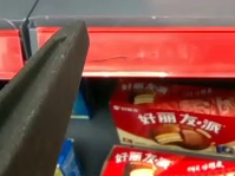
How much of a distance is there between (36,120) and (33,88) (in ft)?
0.04

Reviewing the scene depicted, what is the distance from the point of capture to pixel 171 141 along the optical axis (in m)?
0.66

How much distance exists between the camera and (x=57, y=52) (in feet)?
0.36

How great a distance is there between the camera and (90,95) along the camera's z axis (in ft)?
2.59

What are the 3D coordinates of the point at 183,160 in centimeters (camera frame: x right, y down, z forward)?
(9.3, 10.1, 54.4)

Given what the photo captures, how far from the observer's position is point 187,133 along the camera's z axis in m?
0.63

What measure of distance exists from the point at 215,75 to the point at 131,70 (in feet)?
0.21

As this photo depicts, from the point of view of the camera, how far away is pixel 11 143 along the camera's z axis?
0.278 feet

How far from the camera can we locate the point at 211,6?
0.30 meters

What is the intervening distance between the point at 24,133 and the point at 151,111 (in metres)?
0.55

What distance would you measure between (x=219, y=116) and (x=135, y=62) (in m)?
0.32

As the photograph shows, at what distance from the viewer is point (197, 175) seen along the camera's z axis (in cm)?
52.6

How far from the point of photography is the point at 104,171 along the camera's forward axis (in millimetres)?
567

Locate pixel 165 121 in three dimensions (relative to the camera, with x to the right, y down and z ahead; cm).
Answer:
(7.9, 5.4, 63.2)

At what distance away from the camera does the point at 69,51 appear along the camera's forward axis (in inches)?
4.36

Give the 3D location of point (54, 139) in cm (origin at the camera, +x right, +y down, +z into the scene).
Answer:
(-1.4, 1.2, 10.3)
